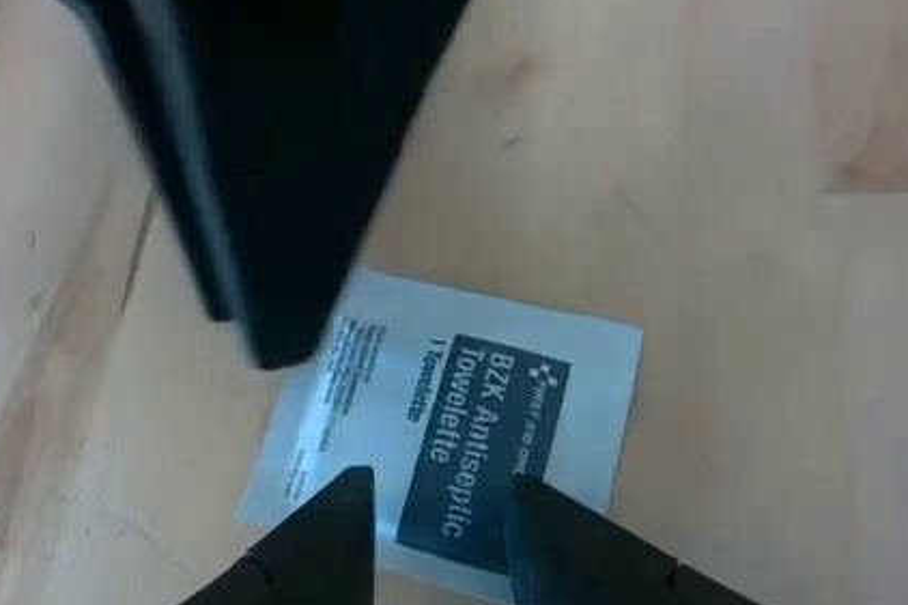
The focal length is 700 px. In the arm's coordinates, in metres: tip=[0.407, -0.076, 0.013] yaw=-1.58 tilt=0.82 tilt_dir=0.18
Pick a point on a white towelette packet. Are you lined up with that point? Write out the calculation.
White towelette packet: at (446, 429)
Spot straight below the gripper: (439, 508)
Offset right in the image ~ 0.002 m
Offset up in the image ~ 0.014 m
Image right, in the arm's axes = (cos(yaw), sin(yaw)) = (cos(-1.58), sin(-1.58)) = (-0.009, -1.000)
Image up, in the arm's axes = (-sin(yaw), cos(yaw)) = (1.000, -0.009)
Move = offset right * image right + offset up * image up = 0.002 * (-0.009, -1.000) + 0.014 * (1.000, -0.009) = (0.014, -0.002) m
Target = tip + move = (0.407, -0.076) + (0.014, -0.002) = (0.421, -0.078) m
Length of the move = sqrt(0.014**2 + (-0.002)**2) = 0.014 m
Lined up (within 0.02 m)? 0.014 < 0.02, so yes
